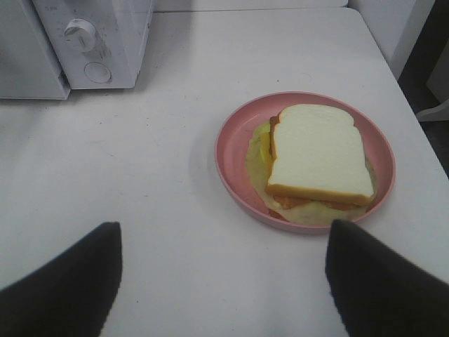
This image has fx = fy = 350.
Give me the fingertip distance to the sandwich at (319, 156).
Distance from the fingertips to the sandwich at (319, 156): 284 millimetres.
